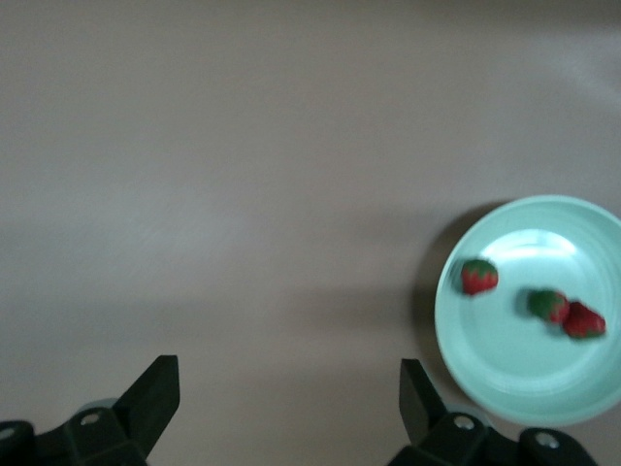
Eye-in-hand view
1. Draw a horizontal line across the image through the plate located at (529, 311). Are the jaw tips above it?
no
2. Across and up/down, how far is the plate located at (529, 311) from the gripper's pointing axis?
right 209 millimeters and down 22 millimeters
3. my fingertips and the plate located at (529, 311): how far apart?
277 millimeters
